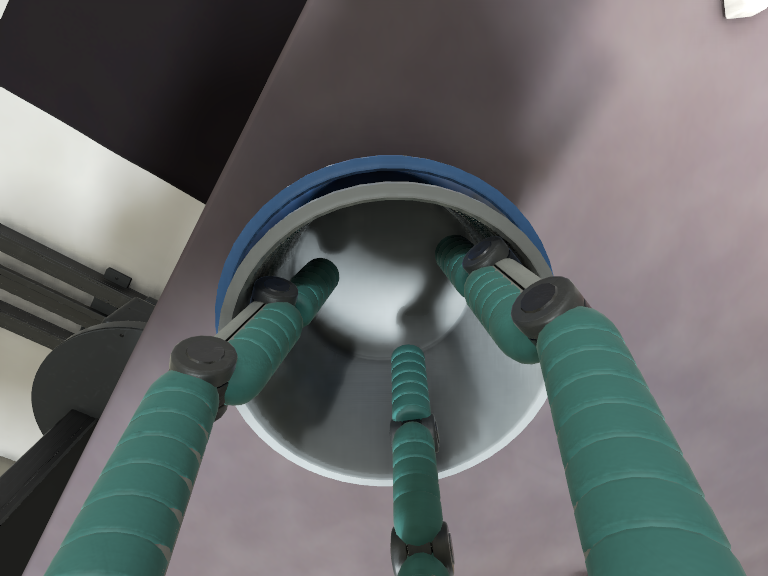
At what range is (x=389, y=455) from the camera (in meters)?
0.163

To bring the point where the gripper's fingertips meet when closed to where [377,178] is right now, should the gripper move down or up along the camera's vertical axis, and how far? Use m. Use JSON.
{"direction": "up", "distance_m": 0.071}

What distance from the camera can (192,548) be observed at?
12.85 inches

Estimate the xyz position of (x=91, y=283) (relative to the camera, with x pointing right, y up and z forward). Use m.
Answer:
(-0.715, 0.011, 0.968)

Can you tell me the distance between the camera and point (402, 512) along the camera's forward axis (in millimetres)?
123

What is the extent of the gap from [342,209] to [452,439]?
0.370 ft

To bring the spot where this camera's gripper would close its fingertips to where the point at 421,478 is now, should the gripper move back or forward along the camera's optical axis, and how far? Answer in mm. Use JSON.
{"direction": "back", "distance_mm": 36}

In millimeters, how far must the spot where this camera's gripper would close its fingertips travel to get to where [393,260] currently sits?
38

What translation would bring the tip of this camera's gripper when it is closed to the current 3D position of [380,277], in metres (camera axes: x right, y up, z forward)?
(-0.006, 0.014, 0.034)

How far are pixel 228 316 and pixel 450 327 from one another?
123 mm

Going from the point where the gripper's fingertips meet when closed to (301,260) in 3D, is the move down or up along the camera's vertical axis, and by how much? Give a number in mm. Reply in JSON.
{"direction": "up", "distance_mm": 22}

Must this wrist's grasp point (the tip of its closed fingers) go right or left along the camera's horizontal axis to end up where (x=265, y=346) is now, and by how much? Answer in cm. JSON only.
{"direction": "left", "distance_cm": 3.7}

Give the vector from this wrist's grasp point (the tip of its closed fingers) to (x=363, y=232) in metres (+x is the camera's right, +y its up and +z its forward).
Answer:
(-0.014, 0.035, 0.025)

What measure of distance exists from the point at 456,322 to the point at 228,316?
124 mm

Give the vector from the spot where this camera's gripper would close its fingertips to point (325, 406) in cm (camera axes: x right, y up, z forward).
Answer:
(-3.0, -4.4, 0.9)

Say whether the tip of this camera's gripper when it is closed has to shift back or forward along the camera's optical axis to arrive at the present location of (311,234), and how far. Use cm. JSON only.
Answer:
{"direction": "forward", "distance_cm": 2.4}

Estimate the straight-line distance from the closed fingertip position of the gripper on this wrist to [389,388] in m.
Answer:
0.052

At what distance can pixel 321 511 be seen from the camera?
319mm

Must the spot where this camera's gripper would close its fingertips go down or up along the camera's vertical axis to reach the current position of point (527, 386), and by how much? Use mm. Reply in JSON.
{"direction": "down", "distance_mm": 28}

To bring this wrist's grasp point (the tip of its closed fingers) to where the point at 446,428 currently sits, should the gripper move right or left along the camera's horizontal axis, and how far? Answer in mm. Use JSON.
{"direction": "right", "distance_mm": 22}
